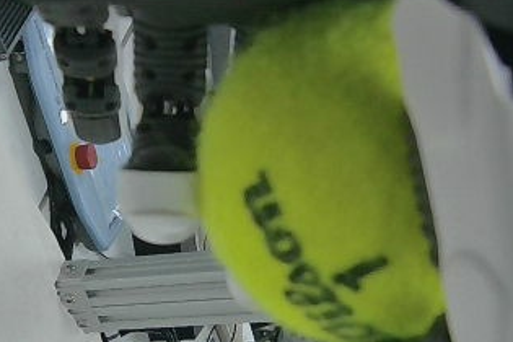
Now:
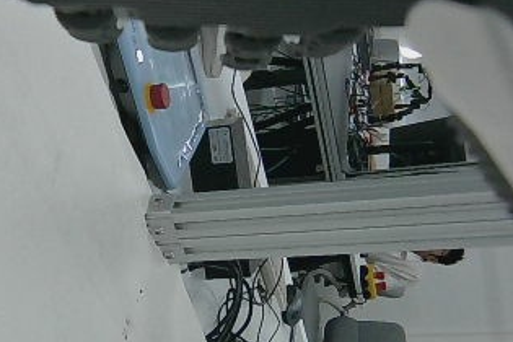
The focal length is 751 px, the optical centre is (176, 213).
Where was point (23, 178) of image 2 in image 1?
out of view
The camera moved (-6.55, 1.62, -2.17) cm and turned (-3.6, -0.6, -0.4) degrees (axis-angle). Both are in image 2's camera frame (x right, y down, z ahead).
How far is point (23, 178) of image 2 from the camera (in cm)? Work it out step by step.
Same point in image 1: out of view, so can't triangulate
Depth ≈ 45.9 cm
